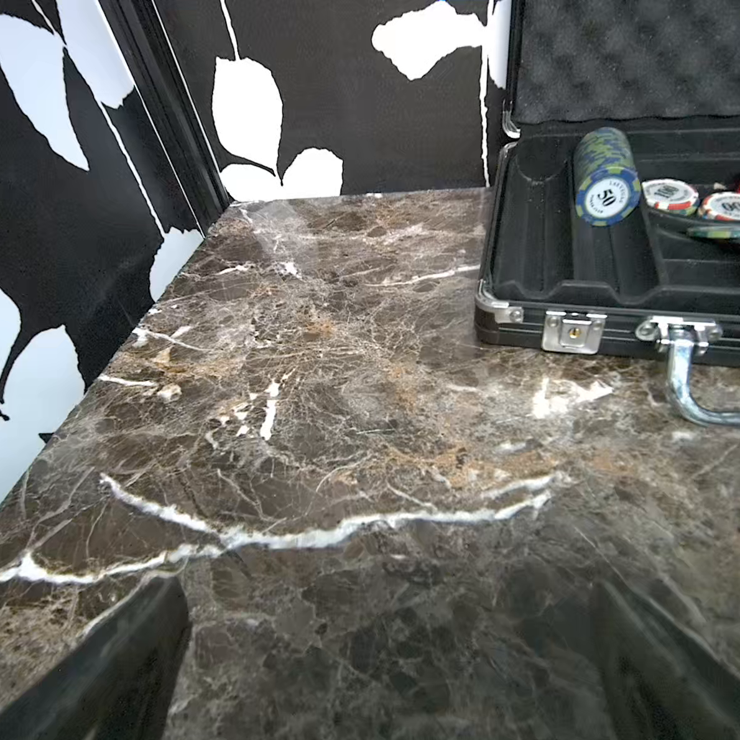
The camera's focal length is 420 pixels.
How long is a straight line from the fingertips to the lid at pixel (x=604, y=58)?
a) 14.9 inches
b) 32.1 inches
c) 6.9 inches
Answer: a
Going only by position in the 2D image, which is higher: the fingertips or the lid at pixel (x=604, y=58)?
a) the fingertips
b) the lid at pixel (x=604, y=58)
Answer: b
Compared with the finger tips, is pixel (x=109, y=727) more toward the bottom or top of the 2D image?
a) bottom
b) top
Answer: a
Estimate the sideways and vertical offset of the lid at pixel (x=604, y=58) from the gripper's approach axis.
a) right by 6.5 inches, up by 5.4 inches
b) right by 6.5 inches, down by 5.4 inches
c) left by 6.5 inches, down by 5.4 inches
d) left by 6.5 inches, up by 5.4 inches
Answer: a
